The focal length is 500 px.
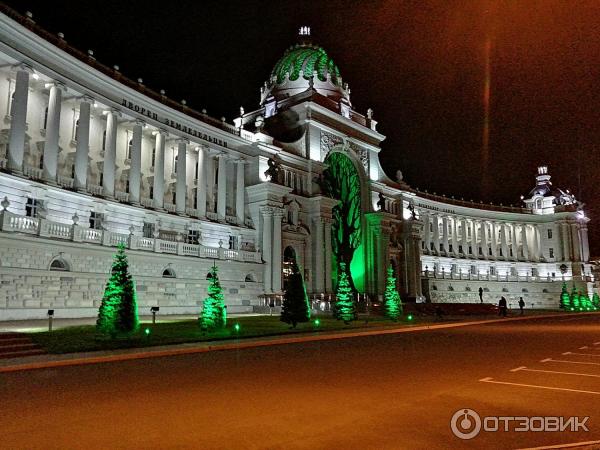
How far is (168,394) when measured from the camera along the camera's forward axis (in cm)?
1118

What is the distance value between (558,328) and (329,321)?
16.4 m

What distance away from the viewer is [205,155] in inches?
2012

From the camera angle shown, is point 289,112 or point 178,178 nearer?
point 178,178

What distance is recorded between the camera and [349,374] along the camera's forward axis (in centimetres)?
1395

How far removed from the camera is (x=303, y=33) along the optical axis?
257 feet

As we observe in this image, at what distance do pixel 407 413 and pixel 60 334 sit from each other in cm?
1821

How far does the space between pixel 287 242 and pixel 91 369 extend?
4115 cm

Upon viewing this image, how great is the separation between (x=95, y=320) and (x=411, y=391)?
25.8m

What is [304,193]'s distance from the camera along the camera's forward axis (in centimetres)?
5941

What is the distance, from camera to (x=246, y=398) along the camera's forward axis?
10.6 meters

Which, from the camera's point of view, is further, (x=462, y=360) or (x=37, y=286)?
(x=37, y=286)

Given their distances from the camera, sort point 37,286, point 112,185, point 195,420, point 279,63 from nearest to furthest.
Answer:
point 195,420, point 37,286, point 112,185, point 279,63

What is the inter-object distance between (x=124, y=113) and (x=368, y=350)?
31383mm

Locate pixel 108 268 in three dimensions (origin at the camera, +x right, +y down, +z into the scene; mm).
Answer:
(-13854, 3147, 36438)

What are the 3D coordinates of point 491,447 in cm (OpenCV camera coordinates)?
(278, 324, 732)

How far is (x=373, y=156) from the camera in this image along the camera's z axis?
73250 mm

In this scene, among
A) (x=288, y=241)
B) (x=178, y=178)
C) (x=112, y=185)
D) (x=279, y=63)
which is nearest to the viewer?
(x=112, y=185)

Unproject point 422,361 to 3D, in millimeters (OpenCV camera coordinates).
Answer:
(4028, 4489, 16562)

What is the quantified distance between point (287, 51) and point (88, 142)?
1764 inches

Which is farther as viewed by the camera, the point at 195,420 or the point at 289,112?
the point at 289,112

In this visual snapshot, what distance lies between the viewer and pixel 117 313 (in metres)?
22.5

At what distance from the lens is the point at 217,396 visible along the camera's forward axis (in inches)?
429
